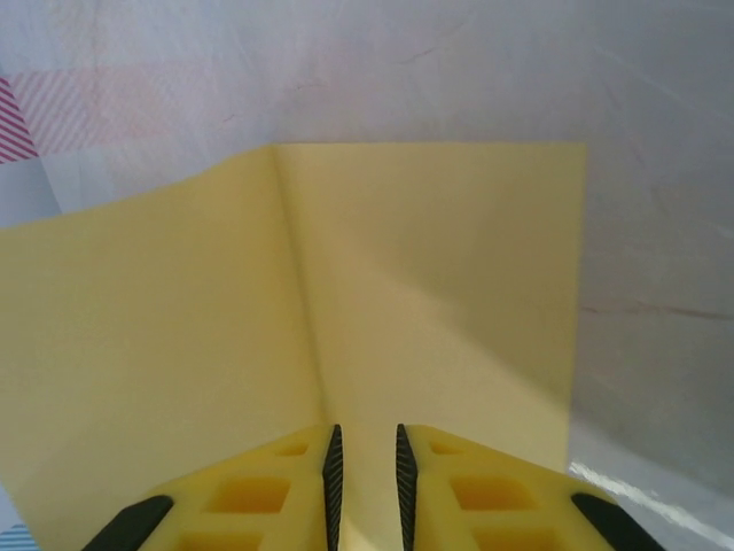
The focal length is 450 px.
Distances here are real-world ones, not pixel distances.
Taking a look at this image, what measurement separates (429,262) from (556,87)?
0.048m

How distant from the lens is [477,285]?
0.101m

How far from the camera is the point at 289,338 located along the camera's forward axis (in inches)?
6.19

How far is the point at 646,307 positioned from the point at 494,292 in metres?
0.030

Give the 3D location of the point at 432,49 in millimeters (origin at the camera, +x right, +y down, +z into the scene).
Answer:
(14, -44, 87)

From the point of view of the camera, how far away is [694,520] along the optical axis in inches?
3.30

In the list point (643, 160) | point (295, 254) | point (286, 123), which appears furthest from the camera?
point (295, 254)

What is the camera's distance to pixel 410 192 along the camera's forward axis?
0.105m

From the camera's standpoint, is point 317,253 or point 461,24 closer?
point 461,24

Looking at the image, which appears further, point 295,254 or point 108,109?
point 108,109

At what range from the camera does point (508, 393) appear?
106mm

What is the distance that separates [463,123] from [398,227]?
0.106 feet

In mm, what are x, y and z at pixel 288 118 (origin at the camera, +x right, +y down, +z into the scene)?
(-21, -45, 129)

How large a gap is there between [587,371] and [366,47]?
0.083 m

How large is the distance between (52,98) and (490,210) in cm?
36.9

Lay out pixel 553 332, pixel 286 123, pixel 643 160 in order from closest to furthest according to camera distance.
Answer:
pixel 643 160 → pixel 553 332 → pixel 286 123

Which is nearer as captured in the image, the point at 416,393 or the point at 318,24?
the point at 318,24

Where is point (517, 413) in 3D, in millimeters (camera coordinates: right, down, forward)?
(37, 32, 107)

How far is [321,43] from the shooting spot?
10.8 centimetres

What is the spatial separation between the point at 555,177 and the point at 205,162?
0.142 meters

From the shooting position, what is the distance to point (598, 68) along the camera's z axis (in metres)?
0.068

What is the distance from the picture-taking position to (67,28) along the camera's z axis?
244 millimetres

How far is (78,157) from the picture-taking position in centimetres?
33.9
